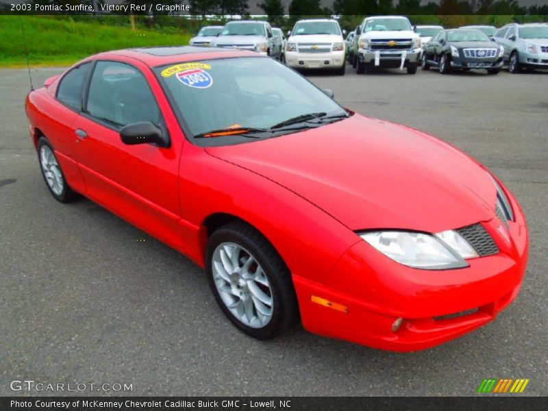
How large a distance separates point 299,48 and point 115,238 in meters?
11.9

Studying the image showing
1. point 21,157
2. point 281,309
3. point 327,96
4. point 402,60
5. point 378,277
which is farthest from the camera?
point 402,60

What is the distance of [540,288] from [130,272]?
2757 mm

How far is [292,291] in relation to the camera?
2350 mm

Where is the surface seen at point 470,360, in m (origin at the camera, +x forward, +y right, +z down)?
(2.43, 1.02, 0.80)

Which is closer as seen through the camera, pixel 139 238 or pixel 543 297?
pixel 543 297

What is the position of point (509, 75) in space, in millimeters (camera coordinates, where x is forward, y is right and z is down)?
(14922, 7481, -4127)

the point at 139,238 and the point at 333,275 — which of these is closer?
the point at 333,275

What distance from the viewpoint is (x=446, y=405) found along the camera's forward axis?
2158 millimetres

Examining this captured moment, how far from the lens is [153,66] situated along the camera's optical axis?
3.29m

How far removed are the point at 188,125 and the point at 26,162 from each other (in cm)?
409

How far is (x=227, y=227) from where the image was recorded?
8.41 ft

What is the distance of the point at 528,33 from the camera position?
1546cm

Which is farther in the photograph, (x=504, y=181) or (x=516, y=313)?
(x=504, y=181)

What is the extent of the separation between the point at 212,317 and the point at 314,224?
1.08 meters

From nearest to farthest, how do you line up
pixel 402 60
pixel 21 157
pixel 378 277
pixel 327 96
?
pixel 378 277, pixel 327 96, pixel 21 157, pixel 402 60

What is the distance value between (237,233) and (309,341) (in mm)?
730

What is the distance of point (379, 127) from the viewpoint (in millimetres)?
3396

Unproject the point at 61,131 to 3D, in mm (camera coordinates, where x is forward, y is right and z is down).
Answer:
(4055, -1832, -642)

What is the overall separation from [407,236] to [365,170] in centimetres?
57

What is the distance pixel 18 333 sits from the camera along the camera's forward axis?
2709mm

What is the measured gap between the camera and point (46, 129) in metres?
4.36

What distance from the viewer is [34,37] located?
25500mm
